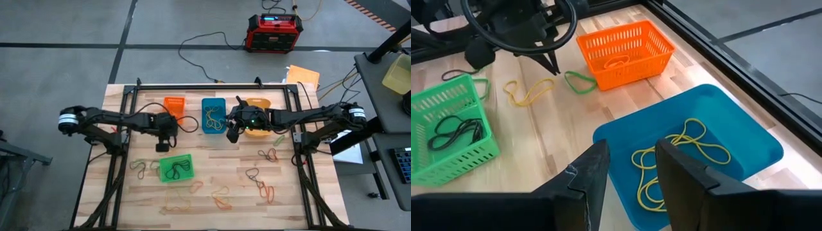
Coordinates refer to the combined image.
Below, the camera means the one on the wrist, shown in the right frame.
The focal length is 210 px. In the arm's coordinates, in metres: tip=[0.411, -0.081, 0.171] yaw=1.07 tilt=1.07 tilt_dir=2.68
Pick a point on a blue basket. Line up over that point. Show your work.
Blue basket: pixel (745, 128)
Spot straight below the gripper: (634, 224)
Offset right in the picture: about 0.143 m
Offset up in the picture: about 0.097 m
Picture right, in the arm's axes = (cos(yaw), sin(yaw)) = (cos(1.07), sin(1.07)) = (0.480, 0.877)
Picture up, in the arm's axes = (-sin(yaw), cos(yaw)) = (-0.877, 0.480)
Move = offset right * picture right + offset up * picture up = 0.143 * (0.480, 0.877) + 0.097 * (-0.877, 0.480) = (-0.016, 0.172) m
New position = tip + move = (0.411, -0.081) + (-0.016, 0.172) = (0.395, 0.091) m
Length of the move = sqrt((-0.016)^2 + 0.172^2) = 0.173 m
Lined up already (within 0.02 m)? 0.173 >= 0.02, so no
